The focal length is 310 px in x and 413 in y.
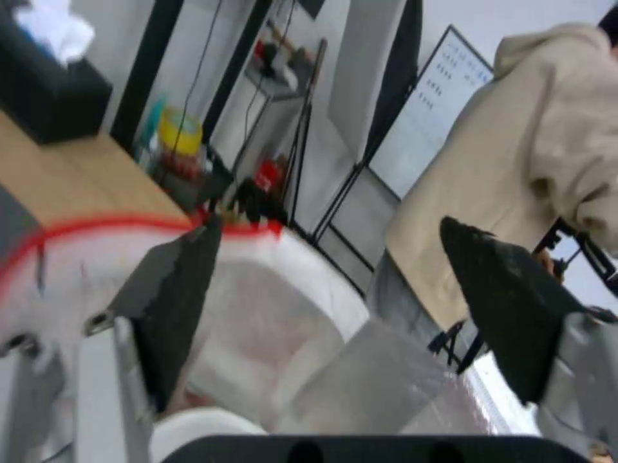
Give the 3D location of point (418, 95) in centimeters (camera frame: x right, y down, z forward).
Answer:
(75.0, -70.1, 215.1)

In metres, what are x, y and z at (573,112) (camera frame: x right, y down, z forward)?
(0.600, -0.202, 0.705)

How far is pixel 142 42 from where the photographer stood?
2.453 ft

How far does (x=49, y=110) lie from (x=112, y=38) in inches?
12.02

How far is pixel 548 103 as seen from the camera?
741mm

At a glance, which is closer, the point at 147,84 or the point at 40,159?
the point at 40,159

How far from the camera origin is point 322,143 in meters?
2.849

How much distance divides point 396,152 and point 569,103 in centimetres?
162.7

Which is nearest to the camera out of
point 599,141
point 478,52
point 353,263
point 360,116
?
point 599,141

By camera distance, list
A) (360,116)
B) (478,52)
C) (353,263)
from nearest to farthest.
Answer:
(360,116) → (478,52) → (353,263)

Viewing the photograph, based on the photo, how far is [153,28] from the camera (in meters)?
0.738

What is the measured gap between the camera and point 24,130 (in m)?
0.530

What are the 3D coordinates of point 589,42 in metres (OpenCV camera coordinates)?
(0.658, -0.333, 0.732)

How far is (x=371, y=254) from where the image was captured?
2.905 metres

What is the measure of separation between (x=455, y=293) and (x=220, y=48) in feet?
3.289

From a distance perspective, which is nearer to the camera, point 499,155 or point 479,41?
point 499,155

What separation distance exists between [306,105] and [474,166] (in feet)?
5.974

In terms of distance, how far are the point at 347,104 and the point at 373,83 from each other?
0.780 ft

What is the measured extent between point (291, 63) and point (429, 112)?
0.992 metres

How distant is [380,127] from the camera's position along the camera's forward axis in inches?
61.22

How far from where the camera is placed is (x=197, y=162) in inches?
38.07

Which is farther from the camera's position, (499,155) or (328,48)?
(328,48)

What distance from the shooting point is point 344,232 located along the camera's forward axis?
2.916 m
